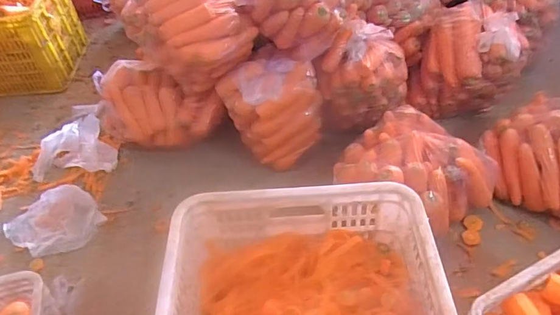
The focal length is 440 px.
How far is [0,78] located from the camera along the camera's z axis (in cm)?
158.3

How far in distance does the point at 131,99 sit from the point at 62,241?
411 millimetres

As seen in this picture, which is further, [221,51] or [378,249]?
[221,51]

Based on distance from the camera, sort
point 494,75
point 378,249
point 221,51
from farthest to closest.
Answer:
point 494,75
point 221,51
point 378,249

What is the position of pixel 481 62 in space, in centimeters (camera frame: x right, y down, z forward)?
(54.2, -25.5, 118.3)

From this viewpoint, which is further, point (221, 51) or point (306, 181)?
point (306, 181)

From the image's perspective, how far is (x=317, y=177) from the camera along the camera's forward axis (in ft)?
4.123

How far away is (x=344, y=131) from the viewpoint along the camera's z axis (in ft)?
3.993

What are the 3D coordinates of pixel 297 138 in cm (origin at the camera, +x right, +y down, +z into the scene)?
(4.7, -5.0, 114.7)

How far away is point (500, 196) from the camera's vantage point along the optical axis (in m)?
1.073

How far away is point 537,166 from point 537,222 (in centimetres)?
16.0

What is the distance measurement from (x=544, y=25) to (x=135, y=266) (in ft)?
4.526

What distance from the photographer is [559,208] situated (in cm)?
101.4

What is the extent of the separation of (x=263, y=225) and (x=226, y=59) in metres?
0.464

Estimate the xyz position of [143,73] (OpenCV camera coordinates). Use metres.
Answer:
(-0.381, -0.236, 1.231)

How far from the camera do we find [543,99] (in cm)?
111.8

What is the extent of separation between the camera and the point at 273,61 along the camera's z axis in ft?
3.718

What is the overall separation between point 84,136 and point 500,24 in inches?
48.00

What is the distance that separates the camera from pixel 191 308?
0.762 meters

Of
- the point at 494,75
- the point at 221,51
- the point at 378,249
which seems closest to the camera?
the point at 378,249

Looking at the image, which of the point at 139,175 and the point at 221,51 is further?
the point at 139,175

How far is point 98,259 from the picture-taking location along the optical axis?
1080 millimetres

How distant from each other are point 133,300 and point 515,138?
38.63 inches
